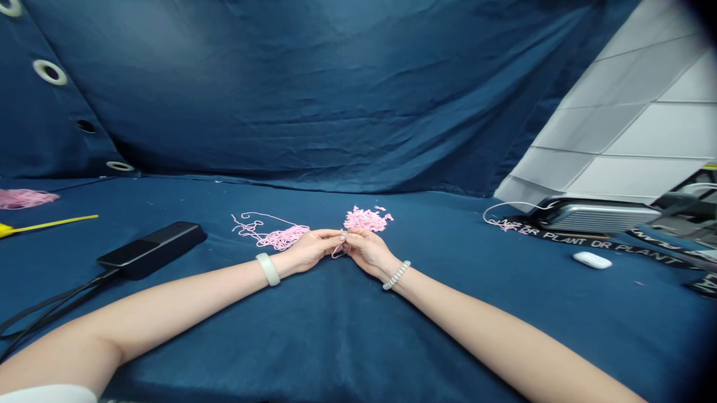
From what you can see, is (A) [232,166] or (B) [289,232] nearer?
(B) [289,232]

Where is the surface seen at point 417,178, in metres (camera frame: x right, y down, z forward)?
(0.209, -0.110, 0.685)

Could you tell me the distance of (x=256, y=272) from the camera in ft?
0.80

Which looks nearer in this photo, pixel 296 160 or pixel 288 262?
pixel 288 262

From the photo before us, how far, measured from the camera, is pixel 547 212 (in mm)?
515

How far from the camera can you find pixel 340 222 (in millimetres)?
474

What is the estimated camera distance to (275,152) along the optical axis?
616mm

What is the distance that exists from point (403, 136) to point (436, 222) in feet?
1.22

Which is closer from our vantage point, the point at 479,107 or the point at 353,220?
the point at 353,220

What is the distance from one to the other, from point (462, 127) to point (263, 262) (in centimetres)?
70.1

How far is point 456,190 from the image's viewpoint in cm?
76.7

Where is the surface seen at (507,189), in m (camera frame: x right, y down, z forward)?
(0.539, -0.060, 0.724)

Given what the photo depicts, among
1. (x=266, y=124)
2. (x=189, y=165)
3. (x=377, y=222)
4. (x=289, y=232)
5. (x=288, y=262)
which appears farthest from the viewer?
(x=189, y=165)

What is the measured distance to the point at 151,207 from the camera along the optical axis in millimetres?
456

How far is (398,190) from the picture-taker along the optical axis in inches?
27.93

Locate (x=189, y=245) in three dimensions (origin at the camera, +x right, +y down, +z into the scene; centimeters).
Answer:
(-33.1, 11.6, 32.3)

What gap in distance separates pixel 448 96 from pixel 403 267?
0.61 metres

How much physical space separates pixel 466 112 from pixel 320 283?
0.69 meters

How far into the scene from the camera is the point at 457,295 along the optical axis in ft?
0.83

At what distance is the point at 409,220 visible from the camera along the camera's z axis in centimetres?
52.6

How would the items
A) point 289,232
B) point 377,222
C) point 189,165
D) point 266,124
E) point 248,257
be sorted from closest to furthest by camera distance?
point 248,257 → point 289,232 → point 377,222 → point 266,124 → point 189,165

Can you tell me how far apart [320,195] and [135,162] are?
2.475 ft

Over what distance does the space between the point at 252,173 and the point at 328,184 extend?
0.35 meters
